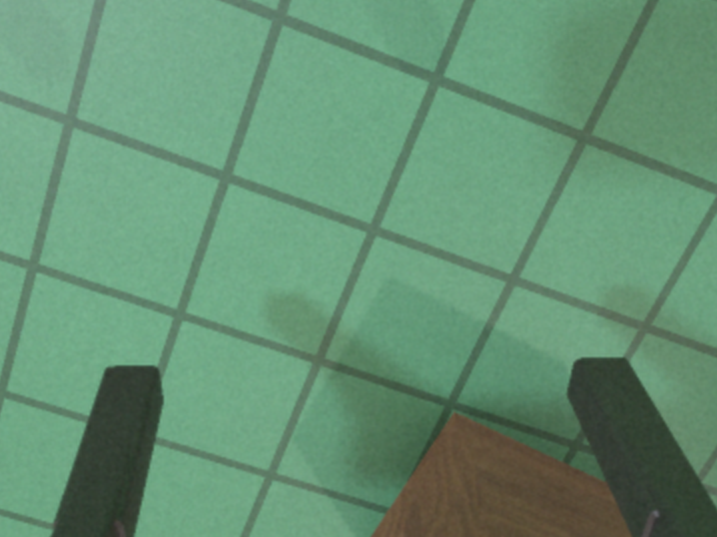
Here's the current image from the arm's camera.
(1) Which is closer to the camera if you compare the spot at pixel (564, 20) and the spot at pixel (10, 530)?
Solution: spot at pixel (564, 20)
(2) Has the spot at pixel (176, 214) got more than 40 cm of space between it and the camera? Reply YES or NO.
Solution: NO
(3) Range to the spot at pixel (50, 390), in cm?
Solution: 18.3
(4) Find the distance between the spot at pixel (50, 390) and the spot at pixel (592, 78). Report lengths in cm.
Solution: 14.4
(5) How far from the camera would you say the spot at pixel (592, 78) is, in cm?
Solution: 16.9
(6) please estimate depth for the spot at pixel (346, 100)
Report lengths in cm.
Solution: 16.6
